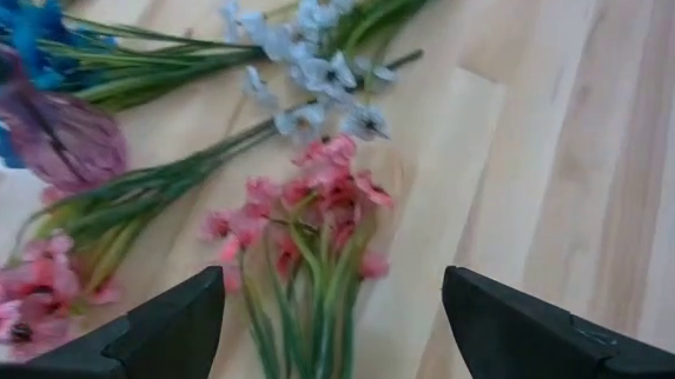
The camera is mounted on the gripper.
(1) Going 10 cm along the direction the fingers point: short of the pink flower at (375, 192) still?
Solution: Yes.
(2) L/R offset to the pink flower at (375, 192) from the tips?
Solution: Right by 3.5 cm.
